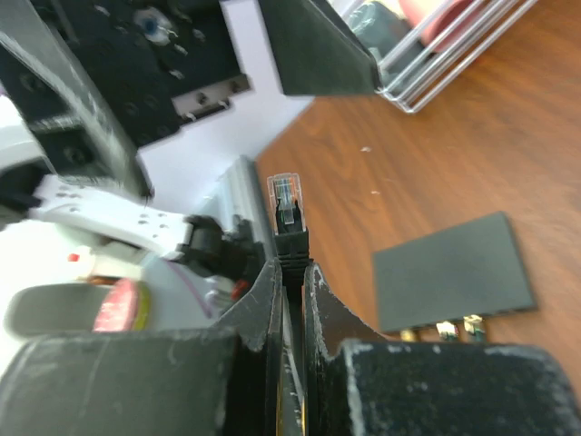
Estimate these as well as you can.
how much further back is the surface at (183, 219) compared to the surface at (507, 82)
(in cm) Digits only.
11.1
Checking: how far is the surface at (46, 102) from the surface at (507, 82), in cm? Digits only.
49.0
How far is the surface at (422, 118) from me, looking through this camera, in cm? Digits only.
51.6
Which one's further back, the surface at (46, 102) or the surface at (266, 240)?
surface at (266, 240)
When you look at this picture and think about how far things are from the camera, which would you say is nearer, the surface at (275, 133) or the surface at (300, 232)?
surface at (300, 232)
